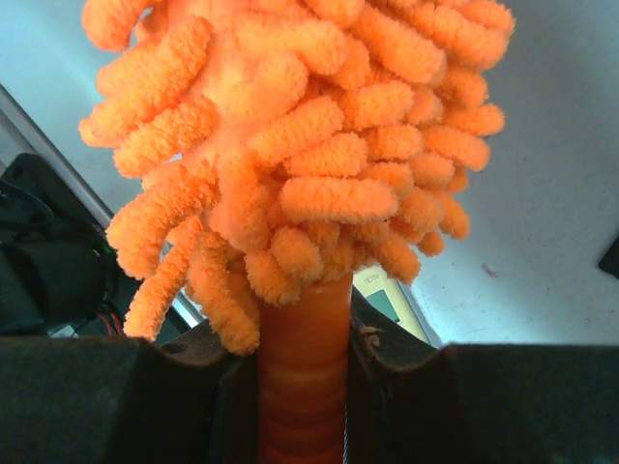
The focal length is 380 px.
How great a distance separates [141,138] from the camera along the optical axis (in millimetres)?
71

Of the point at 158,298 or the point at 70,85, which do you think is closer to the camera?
the point at 158,298

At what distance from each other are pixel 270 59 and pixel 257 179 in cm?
2.1

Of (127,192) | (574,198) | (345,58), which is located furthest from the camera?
(127,192)

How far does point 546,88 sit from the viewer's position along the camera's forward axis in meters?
0.225

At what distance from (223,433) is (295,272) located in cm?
2.9

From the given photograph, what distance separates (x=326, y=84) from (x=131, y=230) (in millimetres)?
47

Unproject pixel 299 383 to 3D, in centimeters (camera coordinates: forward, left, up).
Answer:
(8.5, 0.2, -3.3)

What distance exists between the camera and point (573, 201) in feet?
0.748

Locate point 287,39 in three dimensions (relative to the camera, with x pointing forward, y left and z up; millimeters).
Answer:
(63, 3, 33)

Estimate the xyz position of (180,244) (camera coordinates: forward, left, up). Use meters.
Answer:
(0.084, 0.028, -0.002)

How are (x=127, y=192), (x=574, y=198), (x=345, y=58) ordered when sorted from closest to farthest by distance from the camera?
(x=345, y=58), (x=574, y=198), (x=127, y=192)

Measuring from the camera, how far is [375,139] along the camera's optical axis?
0.074 meters

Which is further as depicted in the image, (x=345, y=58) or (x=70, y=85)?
(x=70, y=85)

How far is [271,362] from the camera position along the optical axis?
0.086 m

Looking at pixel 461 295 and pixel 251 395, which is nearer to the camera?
pixel 251 395

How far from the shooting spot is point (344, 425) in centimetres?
9.5

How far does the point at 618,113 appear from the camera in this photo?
219 mm

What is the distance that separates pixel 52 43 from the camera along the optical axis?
283 mm

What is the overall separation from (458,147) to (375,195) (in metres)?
0.031

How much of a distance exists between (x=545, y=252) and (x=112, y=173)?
302 mm

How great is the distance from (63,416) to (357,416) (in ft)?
0.201

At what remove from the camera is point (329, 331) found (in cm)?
8.4
